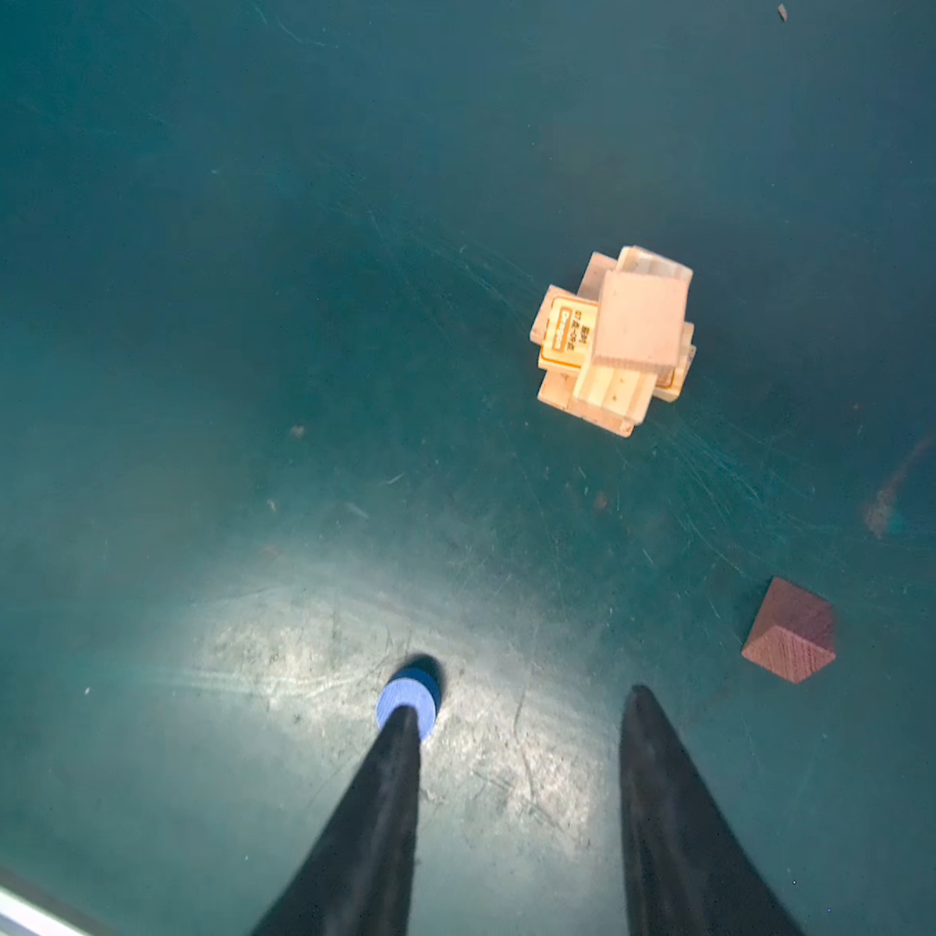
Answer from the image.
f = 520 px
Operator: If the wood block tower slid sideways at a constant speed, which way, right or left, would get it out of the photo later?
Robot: left
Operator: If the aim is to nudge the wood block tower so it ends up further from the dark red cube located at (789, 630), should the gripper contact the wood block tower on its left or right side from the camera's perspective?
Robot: right
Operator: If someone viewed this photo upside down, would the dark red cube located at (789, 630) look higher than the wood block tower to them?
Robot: yes
